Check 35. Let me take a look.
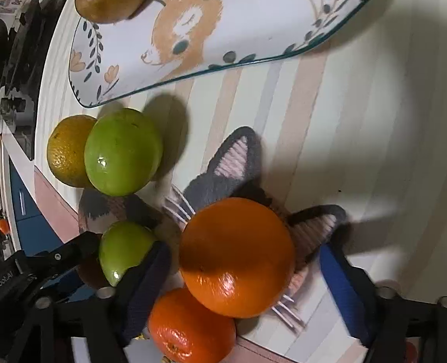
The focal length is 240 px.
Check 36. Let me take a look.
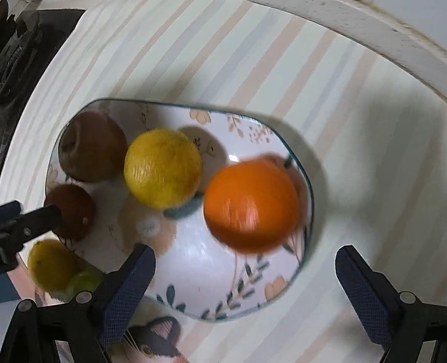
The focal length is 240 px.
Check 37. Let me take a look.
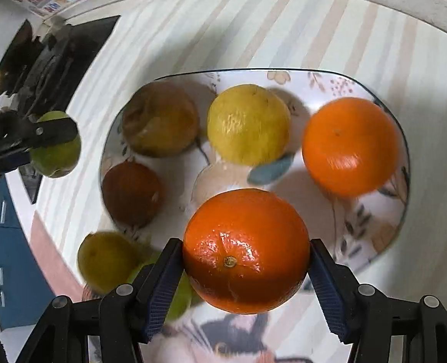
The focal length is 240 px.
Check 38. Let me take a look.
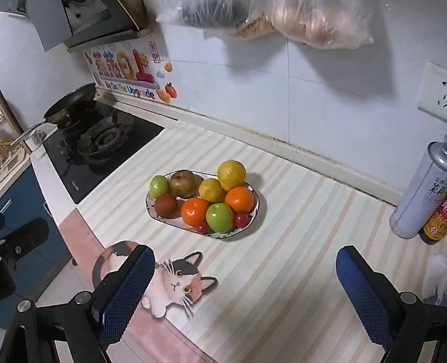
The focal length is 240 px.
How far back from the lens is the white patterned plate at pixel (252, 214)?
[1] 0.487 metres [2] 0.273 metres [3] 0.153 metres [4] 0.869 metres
1
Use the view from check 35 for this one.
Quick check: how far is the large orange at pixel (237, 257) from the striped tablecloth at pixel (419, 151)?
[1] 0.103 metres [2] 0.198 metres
1
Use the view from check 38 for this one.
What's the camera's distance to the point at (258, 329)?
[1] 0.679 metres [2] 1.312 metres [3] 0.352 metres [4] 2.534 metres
3
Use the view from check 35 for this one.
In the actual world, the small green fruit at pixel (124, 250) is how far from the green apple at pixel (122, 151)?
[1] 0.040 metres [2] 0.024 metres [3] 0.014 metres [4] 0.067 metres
4
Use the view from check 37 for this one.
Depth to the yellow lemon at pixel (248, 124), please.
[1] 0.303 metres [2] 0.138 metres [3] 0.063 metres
2
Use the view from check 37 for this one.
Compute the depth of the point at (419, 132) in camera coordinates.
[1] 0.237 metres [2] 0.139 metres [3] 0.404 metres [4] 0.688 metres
2
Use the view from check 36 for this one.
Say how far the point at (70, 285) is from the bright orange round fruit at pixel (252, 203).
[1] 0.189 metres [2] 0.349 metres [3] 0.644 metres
1
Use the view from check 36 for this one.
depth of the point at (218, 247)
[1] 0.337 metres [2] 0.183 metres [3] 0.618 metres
2
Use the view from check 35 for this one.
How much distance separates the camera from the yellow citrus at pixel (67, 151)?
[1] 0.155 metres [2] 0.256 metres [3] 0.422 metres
1
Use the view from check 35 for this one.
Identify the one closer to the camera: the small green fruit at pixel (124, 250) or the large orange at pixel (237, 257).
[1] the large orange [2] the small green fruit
1
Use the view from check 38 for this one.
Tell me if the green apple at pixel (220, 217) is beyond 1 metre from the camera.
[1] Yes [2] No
2
